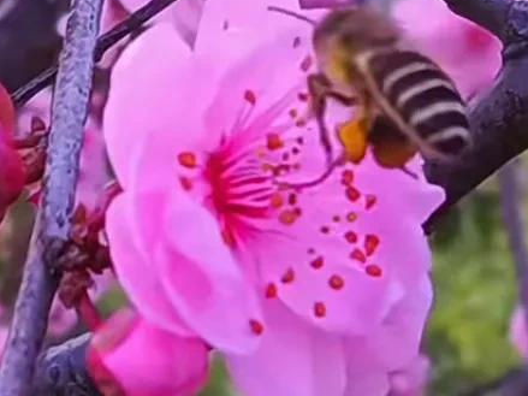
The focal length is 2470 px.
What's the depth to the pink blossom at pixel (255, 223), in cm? about 17.5cm
